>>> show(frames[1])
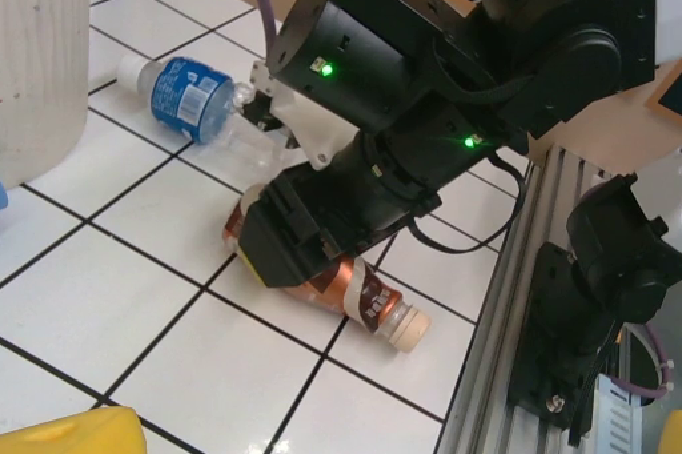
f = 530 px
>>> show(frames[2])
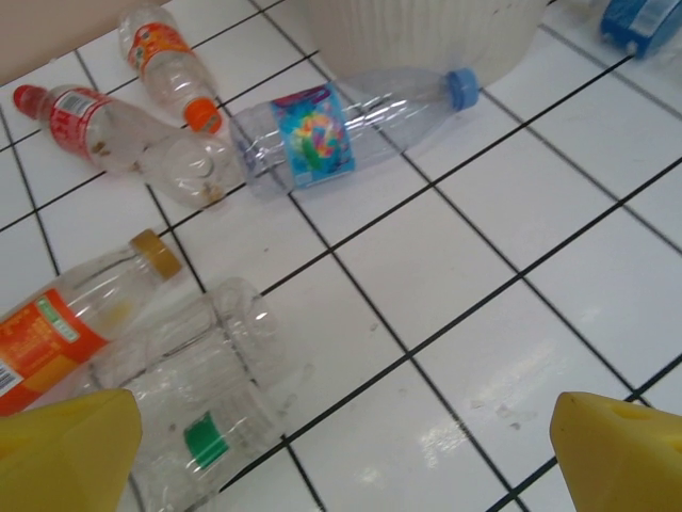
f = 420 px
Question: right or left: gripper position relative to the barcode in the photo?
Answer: Left.

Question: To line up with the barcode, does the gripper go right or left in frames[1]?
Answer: Left.

